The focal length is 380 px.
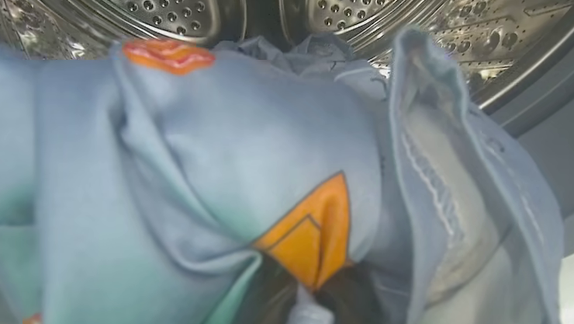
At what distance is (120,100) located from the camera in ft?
0.244

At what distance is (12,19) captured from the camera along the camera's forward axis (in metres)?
0.338

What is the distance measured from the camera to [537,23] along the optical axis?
0.976 feet

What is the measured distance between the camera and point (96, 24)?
414 mm

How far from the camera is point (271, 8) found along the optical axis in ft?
1.381

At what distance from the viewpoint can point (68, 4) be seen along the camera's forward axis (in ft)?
1.308

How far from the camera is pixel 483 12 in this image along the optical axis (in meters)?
0.356

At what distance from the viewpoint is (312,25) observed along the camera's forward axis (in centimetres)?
44.3
